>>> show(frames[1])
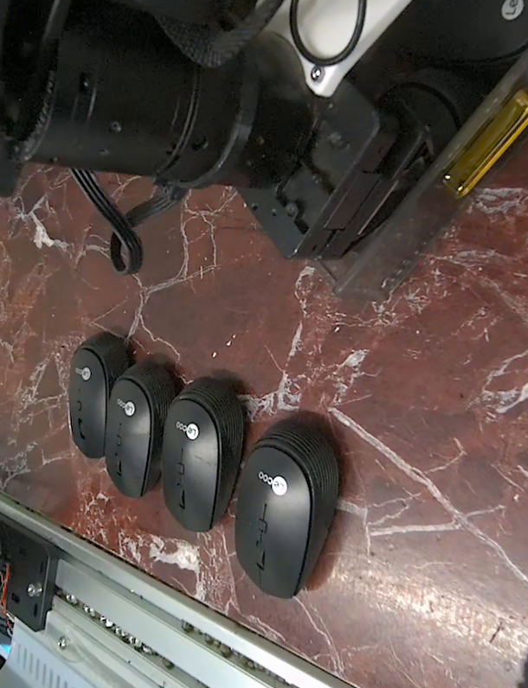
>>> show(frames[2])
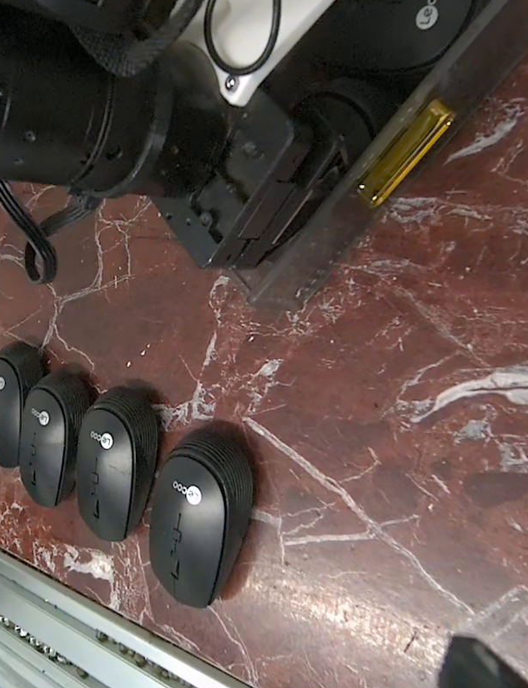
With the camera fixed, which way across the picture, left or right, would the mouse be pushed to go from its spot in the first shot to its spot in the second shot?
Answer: left
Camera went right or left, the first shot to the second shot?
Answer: right
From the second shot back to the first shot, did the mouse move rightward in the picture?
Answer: yes
